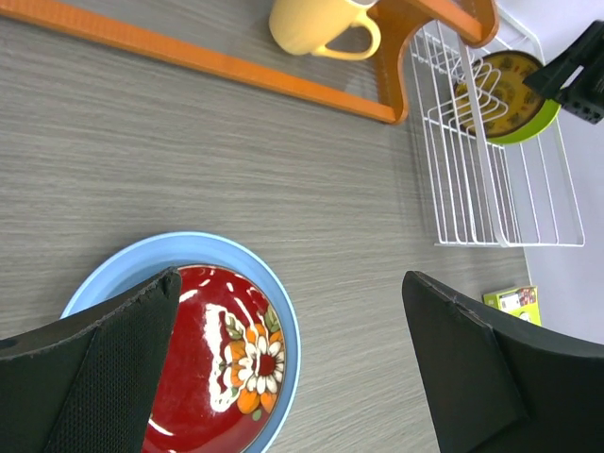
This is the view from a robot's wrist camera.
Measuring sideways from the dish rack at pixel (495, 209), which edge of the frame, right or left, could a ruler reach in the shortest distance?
right
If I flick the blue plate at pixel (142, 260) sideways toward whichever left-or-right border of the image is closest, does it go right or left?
left
